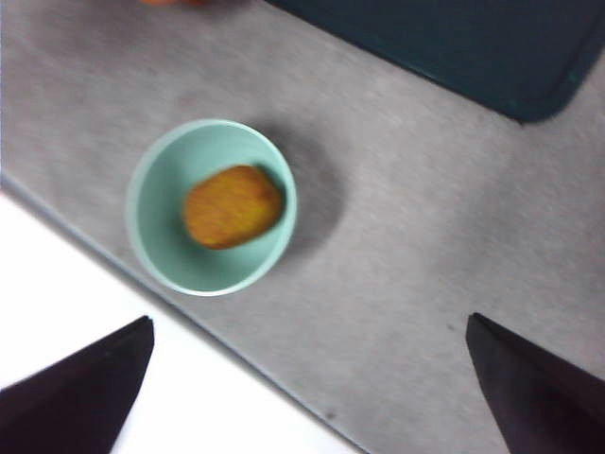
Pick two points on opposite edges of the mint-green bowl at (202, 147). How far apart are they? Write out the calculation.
True size ≈ 12.1 cm
Edge pixels: (211, 119), (211, 295)
Size in the image = 295 - 119 = 176 px
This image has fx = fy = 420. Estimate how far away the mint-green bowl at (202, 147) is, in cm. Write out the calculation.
Depth = focal length · true size / size in the image = 420 · 12.1 / 176 = 28.9 cm
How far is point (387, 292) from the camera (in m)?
0.311
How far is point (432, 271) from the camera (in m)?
0.305
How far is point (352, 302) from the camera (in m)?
0.316
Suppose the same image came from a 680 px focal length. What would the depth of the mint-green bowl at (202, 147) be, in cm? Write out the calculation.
Depth = focal length · true size / size in the image = 680 · 12.1 / 176 = 46.8 cm
